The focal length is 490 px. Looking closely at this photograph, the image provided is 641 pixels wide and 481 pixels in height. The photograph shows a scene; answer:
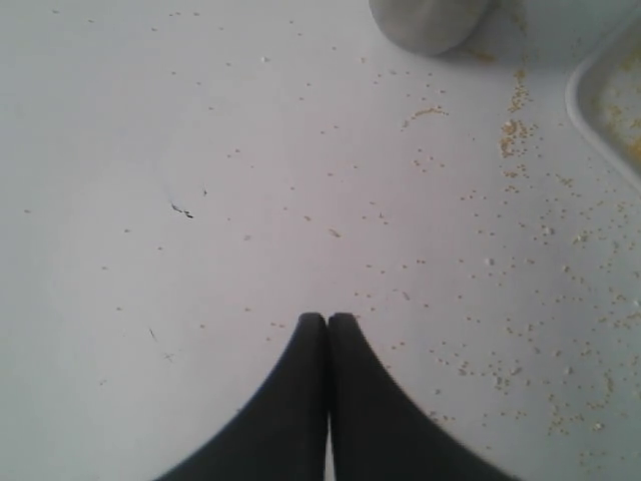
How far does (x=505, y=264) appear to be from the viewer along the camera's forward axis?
0.958 feet

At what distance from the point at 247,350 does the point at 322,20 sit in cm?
20.5

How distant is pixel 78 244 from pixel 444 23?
0.23 metres

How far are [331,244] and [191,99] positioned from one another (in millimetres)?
121

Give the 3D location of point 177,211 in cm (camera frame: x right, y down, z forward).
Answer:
(-8.2, -0.4, 28.6)

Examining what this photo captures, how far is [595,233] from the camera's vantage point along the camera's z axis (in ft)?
0.98

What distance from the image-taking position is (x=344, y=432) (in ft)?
0.24

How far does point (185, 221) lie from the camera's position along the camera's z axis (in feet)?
0.94

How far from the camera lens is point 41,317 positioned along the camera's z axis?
27.2 centimetres

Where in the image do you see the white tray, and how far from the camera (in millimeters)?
(602,110), 309 millimeters

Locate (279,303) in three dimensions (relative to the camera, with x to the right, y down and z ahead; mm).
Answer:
(-22, 48, 281)

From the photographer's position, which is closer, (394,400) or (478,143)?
(394,400)

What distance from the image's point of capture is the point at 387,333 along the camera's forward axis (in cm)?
28.2

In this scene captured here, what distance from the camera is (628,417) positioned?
0.927ft

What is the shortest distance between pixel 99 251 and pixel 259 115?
121 mm

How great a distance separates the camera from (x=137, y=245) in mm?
281

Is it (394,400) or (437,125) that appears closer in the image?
(394,400)
